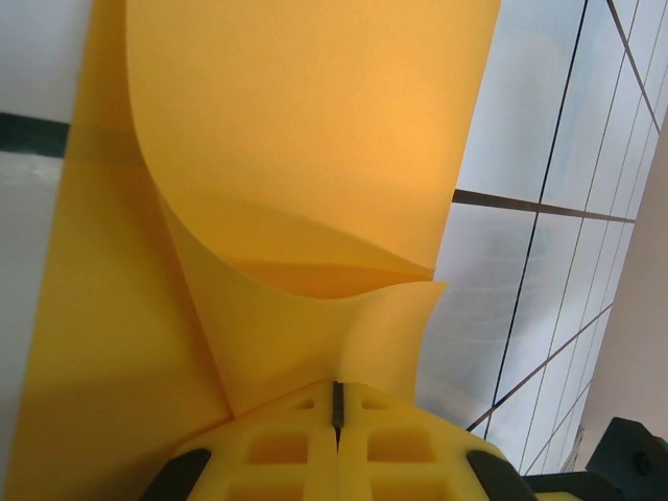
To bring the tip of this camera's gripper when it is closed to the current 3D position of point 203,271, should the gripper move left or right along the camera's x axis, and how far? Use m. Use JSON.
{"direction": "left", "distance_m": 0.022}

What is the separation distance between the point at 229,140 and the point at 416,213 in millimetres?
59

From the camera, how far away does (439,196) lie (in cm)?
11.4

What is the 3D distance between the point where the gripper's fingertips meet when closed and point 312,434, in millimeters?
25

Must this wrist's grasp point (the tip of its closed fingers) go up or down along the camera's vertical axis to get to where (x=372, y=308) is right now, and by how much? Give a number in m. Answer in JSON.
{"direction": "up", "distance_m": 0.021}

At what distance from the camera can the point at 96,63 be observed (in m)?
0.05

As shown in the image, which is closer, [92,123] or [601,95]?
[92,123]

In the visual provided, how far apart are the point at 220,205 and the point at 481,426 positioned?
0.601 feet

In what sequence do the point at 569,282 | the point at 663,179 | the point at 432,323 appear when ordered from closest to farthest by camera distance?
the point at 432,323 → the point at 569,282 → the point at 663,179

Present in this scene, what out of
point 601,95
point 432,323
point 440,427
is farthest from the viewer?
point 601,95

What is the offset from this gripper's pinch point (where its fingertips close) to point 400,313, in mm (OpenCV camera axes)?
(17, -18, 18)

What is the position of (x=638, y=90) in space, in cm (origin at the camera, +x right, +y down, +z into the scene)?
(22.6, -12.0, 30.2)

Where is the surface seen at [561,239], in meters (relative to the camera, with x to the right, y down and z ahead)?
(0.128, -0.008, 0.229)

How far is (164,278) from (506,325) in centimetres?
16.8

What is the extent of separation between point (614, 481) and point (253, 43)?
160mm

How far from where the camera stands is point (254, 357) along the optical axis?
0.250 ft

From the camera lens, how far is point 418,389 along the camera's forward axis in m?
0.13

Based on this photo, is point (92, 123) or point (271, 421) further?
point (271, 421)

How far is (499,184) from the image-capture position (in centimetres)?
14.4

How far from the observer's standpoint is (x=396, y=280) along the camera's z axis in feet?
0.35

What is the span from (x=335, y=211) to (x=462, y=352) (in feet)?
0.32

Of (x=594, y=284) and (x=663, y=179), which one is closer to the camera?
(x=594, y=284)

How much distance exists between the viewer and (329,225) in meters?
0.09

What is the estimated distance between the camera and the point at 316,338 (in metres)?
0.09

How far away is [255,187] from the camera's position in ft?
0.23

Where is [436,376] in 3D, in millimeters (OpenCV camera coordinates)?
(36, 42, 142)

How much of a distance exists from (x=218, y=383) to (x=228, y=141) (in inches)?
1.61
